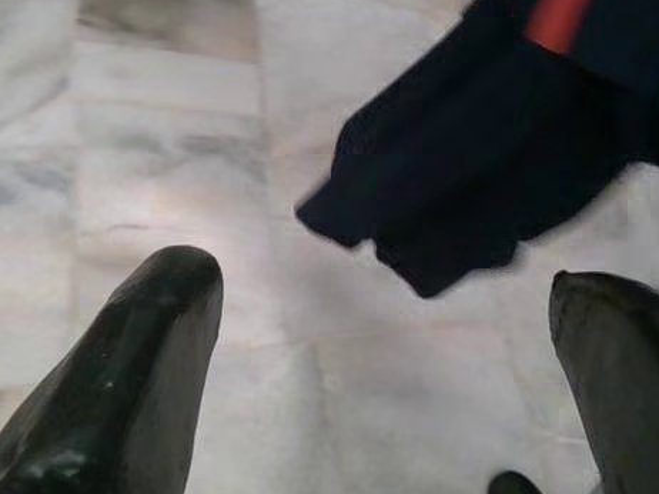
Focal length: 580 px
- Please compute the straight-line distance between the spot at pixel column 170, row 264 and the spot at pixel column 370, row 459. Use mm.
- ~706 mm
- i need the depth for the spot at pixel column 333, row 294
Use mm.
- ~835 mm
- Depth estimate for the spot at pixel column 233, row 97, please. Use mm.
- ~952 mm
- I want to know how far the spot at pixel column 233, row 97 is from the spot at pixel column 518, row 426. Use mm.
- ~664 mm
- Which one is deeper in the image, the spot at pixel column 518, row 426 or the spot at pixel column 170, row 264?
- the spot at pixel column 518, row 426
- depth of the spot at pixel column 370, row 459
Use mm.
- ~740 mm
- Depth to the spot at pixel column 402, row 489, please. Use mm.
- ~729 mm
